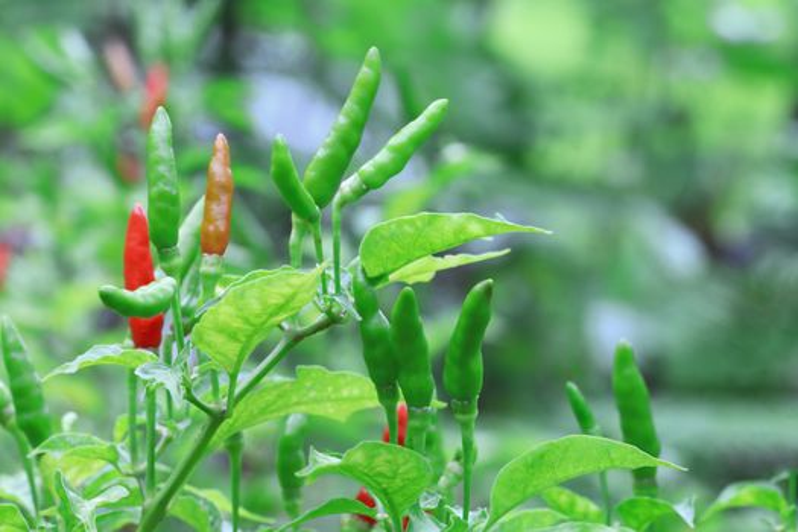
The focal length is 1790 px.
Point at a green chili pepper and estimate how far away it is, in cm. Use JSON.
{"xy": [468, 374], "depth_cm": 42.7}
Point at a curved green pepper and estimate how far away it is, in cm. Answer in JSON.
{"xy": [377, 347], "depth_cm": 41.8}
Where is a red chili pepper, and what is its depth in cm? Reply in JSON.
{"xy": [140, 277], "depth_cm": 44.9}
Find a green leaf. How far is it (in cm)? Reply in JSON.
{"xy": [426, 237], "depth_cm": 41.5}
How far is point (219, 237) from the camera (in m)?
0.44
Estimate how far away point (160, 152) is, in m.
0.42
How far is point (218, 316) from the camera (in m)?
0.41
